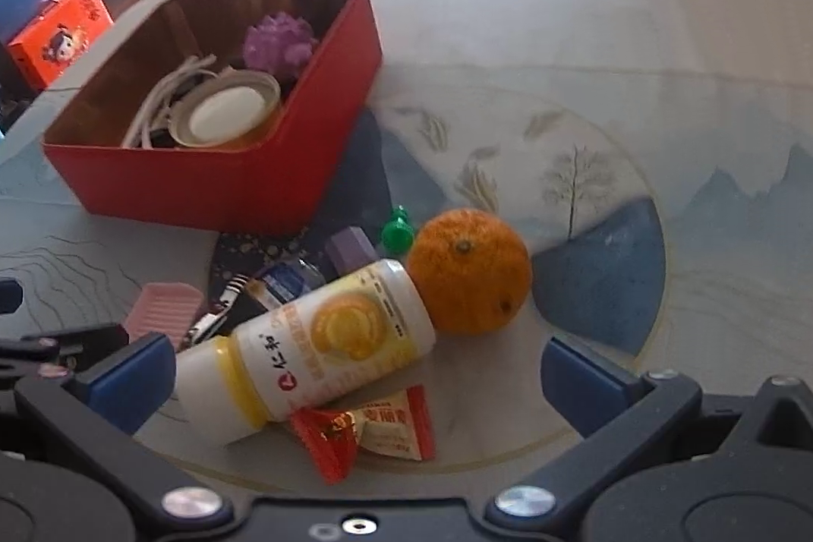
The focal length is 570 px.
Comparing the orange at x=467, y=264 with the red tin box at x=265, y=188, the longer one in reality is the red tin box.
If the orange at x=467, y=264 were picked up and set down at the red tin box at x=265, y=188, it would have traveled across the image to the left.
